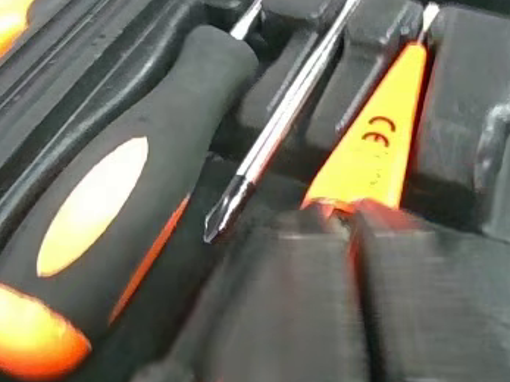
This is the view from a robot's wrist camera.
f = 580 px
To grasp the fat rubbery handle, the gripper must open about 22 millimetres.
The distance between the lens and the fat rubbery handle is 97 millimetres.
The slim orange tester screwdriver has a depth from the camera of 109 millimetres.
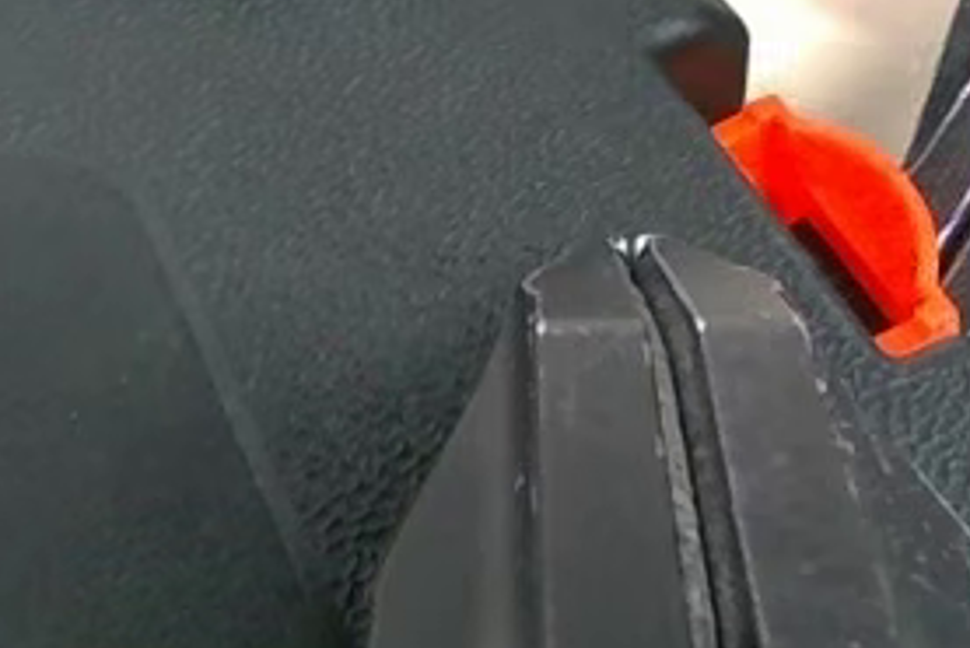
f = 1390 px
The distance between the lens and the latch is 117 millimetres.
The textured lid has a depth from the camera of 118 millimetres.
